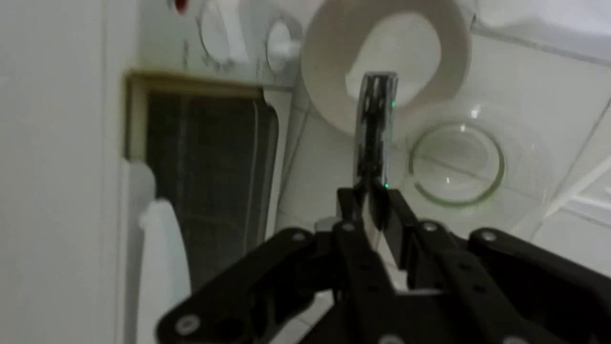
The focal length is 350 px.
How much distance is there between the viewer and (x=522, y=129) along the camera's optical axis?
0.928 feet

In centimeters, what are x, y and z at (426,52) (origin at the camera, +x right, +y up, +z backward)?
(9.9, 9.8, -28.7)

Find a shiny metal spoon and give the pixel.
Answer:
(375, 129)

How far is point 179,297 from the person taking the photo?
180mm

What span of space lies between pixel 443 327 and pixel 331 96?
0.263 metres

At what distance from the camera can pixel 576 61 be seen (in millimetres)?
262

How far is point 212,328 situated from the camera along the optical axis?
0.269 ft

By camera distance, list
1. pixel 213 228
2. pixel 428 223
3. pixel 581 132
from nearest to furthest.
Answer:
pixel 428 223, pixel 581 132, pixel 213 228

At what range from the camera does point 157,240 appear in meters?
0.182

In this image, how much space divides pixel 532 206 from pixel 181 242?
27.4 cm

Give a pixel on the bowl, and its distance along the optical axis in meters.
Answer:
(324, 62), 0.322 meters

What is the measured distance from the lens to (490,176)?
0.299m

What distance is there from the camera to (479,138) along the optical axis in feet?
0.974

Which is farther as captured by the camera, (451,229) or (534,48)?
(451,229)

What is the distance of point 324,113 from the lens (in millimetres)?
326

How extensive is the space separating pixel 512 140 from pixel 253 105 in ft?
0.711

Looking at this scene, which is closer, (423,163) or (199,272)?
(423,163)

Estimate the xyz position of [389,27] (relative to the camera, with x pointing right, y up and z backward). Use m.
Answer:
(0.070, 0.122, -0.296)

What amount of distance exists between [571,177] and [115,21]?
12.93 inches
